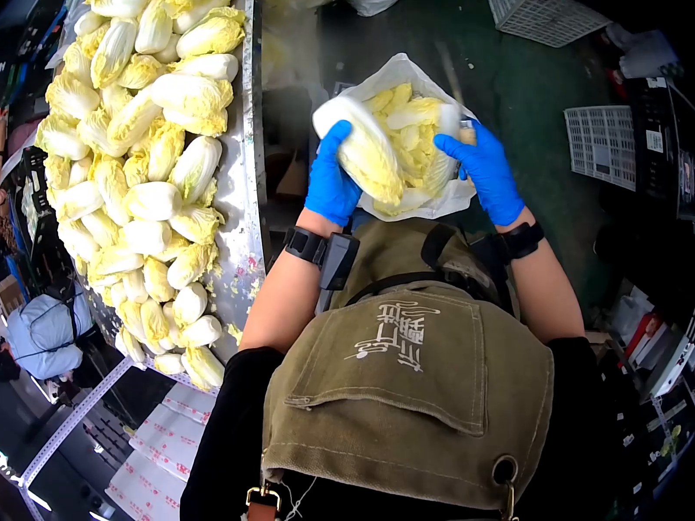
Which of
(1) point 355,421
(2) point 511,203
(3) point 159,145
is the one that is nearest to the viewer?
(1) point 355,421

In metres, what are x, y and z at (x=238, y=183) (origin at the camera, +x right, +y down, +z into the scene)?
(-0.212, -0.154, 0.478)

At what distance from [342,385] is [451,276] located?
0.24 metres

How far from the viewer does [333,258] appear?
1.024ft

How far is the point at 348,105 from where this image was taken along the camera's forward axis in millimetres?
275

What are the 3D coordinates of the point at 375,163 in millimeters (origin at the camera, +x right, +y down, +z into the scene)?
(35, -114, 299)

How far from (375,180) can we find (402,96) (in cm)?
34.2

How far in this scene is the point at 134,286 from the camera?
52.7cm

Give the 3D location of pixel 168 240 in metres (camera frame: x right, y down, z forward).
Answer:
(-0.371, -0.043, 0.464)

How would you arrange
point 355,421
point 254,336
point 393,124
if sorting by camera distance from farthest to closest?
1. point 393,124
2. point 254,336
3. point 355,421

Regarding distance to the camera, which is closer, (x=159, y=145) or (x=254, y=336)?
(x=254, y=336)

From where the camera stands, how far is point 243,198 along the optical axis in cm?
48.6

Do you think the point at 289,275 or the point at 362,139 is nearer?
the point at 362,139

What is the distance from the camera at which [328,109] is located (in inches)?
11.02

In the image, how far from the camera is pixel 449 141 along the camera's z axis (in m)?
0.29

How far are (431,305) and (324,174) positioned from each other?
0.19 meters

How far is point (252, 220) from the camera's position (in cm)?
47.9

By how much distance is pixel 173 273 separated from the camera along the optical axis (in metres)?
0.51

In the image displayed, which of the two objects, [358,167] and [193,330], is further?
[193,330]

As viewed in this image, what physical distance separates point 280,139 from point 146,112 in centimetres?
44.4

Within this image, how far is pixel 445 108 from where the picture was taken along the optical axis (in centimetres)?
29.1

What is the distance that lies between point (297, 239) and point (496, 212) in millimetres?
251

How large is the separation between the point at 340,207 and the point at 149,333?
1.896 feet
